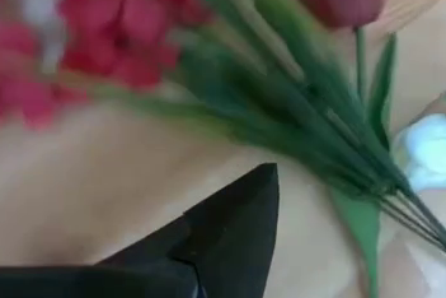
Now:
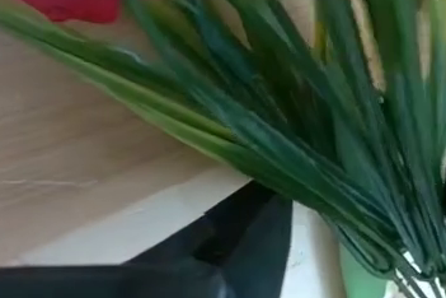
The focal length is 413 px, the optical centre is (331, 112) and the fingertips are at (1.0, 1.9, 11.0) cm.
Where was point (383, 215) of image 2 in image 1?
[343, 160]
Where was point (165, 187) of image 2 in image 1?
[210, 173]
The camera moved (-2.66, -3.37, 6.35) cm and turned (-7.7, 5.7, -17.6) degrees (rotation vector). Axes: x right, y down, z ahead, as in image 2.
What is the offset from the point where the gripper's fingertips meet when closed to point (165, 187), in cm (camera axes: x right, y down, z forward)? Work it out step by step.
Same point in image 1: (210, 173)
Lens distortion: small
With the camera's turn undone = (210, 173) rotated by (7.7, -5.7, 17.6) degrees = (160, 72)
Parallax in y = 72 - 187 = -115 px
Pixels from centre = 72 - 112 = -40 px
Depth = (focal length * move down - pixels from centre * move ahead) / parallax = (413 * (-3.37) - (-40) * 6.35) / (-115) = (-1391.81 - (-254)) / (-115) = -1137.81 / (-115) = 9.9 cm
Right of the camera = (x - centre x) * depth / focal length = (165 - 331) * 9.9 / 413 = -4.0 cm
Down from the camera = (y - centre y) * depth / focal length = (187 - 112) * 9.9 / 413 = 1.8 cm
From the fingertips = (right, down, depth) - fingertips = (-4.0, 1.8, 9.9) - (1.0, 1.9, 11.0) = (-5.0, -0.1, -1.1) cm
Between the fingers? no
